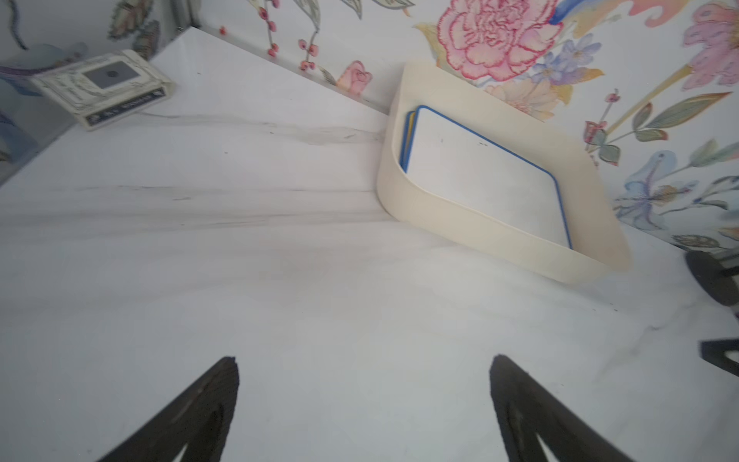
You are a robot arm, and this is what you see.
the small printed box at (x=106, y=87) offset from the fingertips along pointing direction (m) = 0.24
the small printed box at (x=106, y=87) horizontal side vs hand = left
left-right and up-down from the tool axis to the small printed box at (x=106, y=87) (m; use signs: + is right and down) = [-0.28, -0.09]
